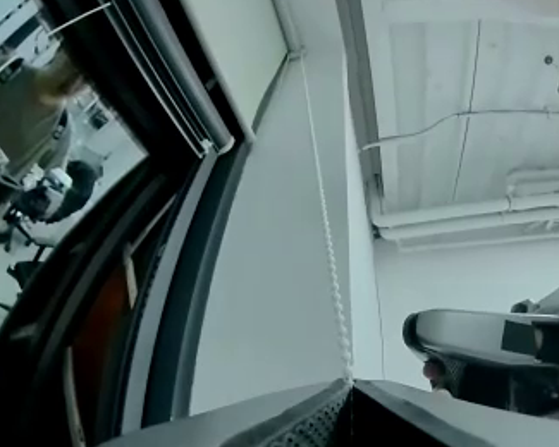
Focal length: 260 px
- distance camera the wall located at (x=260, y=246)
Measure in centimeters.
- Roughly 44.6 centimeters from the viewpoint.
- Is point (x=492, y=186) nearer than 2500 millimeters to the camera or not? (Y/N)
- Y
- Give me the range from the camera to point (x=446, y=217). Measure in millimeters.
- 1533 millimeters.
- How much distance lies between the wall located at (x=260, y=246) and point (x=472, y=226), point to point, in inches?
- Around 69.3 inches.
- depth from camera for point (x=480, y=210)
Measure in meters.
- 1.428 meters.
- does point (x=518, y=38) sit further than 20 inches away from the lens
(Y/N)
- Y
